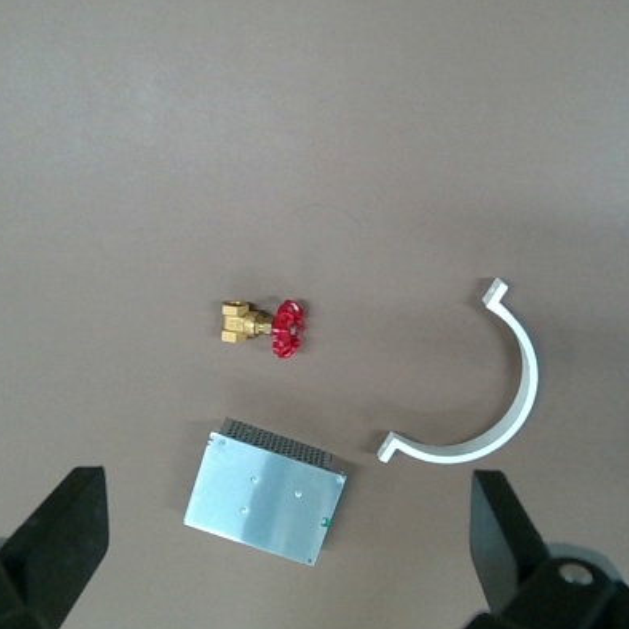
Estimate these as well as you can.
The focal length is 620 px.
lateral correction for the red-handled brass valve: left
the red-handled brass valve depth along approach from the fingertips (centimeters): 38.9
the grey box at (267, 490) along-axis offset from the jaw tips (centimeters): 38.7
the grey box left/right of gripper: left
